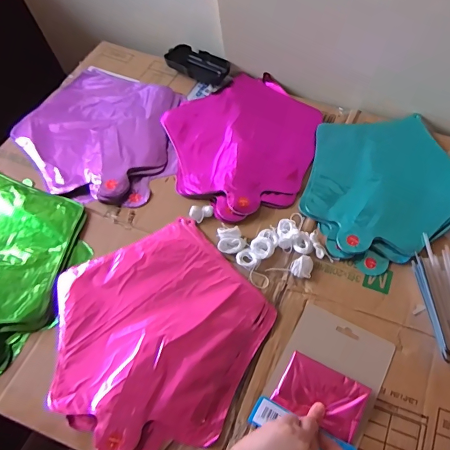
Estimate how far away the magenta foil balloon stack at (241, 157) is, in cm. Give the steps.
Opposite edges: (160, 121), (322, 121)
Actual size ≈ 24.4 cm
Size in the image = 322 − 160 = 162 px
Focal length ≈ 400 px
Depth = focal length × actual size / size in the image = 400 × 24.4 / 162 = 60.2 cm
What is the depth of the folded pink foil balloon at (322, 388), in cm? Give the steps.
Opposite edges: (282, 375), (362, 417)
Actual size ≈ 9.9 cm
Size in the image = √((362 − 282)² + (417 − 375)²) = 90 px
Depth = focal length × actual size / size in the image = 400 × 9.9 / 90 = 44.0 cm
